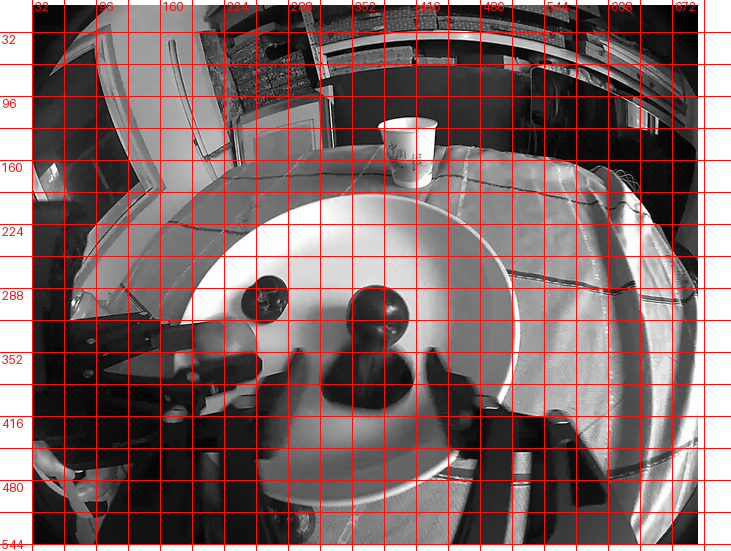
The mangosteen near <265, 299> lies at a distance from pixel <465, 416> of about 16 cm.
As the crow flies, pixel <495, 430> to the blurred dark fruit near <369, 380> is 8 cm.
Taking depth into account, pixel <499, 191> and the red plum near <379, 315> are 25 cm apart.
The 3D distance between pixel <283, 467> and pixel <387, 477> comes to 6 cm.
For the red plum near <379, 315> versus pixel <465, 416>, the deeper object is the red plum near <379, 315>.
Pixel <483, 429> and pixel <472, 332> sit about 10 cm from each other.
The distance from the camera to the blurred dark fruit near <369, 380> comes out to 13 cm.
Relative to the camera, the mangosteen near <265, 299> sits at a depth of 18 cm.
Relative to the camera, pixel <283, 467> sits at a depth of 11 cm.
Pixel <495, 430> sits 6 cm from the camera.
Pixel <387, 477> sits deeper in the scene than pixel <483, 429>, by 3 cm.
